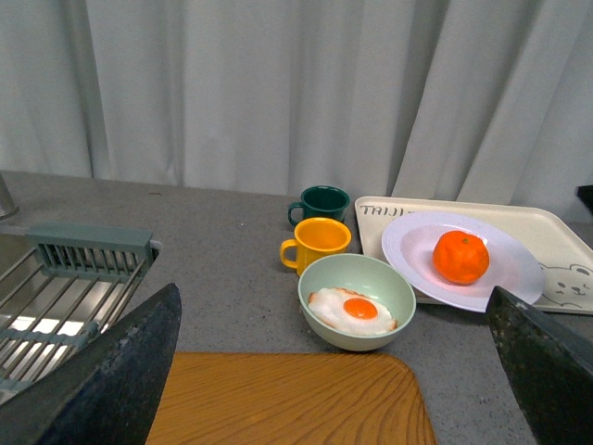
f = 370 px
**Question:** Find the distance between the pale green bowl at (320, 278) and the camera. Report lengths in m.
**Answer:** 0.461 metres.

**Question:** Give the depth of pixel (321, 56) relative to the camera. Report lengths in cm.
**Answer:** The camera is 58.1 centimetres from pixel (321, 56).

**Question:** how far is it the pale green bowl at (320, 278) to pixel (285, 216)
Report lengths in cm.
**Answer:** approx 22.0 centimetres

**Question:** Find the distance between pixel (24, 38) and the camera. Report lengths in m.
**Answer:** I'd say 0.597 metres.

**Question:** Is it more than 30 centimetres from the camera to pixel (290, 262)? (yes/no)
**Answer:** yes

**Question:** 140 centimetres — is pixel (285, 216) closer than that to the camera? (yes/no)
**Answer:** yes

